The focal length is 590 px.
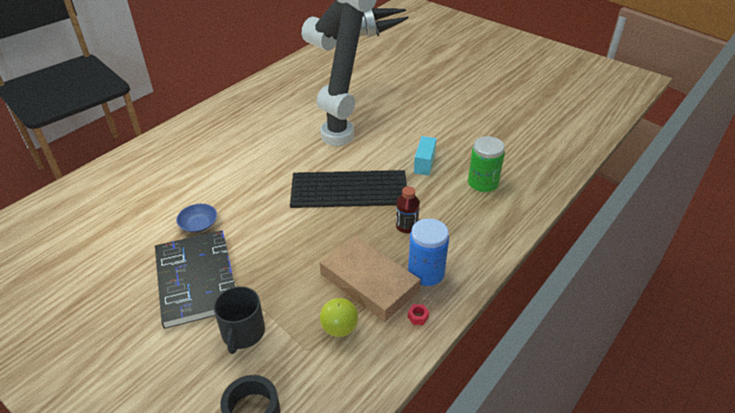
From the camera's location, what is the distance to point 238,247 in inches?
54.47

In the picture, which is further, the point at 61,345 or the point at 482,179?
the point at 482,179

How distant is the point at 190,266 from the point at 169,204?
0.26 meters

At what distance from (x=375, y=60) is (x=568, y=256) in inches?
59.82

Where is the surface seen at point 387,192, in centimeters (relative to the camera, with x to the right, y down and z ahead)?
(5.1, -3.7, 150.1)

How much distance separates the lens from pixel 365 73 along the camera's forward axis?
197.5 cm

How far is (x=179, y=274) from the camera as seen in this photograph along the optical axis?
4.246ft

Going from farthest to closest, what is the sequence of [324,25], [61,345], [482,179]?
1. [324,25]
2. [482,179]
3. [61,345]

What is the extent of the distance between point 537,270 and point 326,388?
1.45 metres

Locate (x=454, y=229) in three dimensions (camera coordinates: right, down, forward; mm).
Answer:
(210, 57, 1423)

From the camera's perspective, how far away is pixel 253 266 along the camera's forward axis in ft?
4.38

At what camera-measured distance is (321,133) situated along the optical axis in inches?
66.24

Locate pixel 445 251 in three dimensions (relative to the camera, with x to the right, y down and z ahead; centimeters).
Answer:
(16.5, 9.4, 123.3)

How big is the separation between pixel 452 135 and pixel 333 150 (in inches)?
13.82

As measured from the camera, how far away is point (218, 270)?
1.30m

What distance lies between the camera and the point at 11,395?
110.3 centimetres

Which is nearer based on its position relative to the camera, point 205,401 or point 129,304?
point 205,401

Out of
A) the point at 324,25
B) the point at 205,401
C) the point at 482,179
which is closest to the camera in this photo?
the point at 205,401

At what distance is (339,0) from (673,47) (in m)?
1.31

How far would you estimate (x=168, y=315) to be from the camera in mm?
1212

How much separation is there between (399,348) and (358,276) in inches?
7.05

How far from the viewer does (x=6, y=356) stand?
45.90 inches

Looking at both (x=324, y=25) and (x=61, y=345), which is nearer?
(x=61, y=345)
